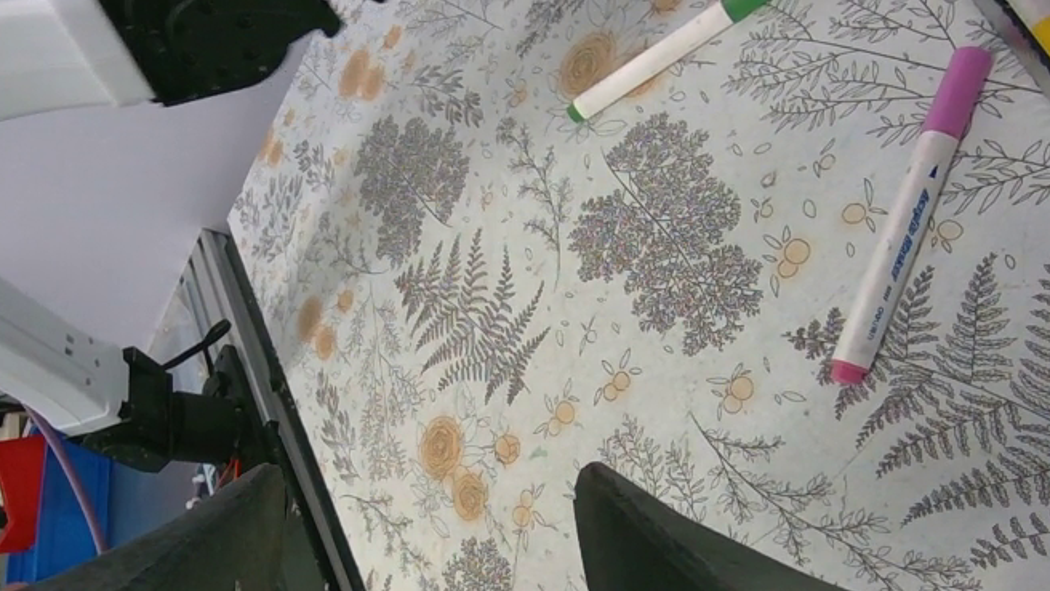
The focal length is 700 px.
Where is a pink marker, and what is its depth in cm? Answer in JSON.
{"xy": [972, 61], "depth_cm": 24.1}
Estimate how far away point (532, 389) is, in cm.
38.4
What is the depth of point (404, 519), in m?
0.451
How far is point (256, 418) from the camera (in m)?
0.625
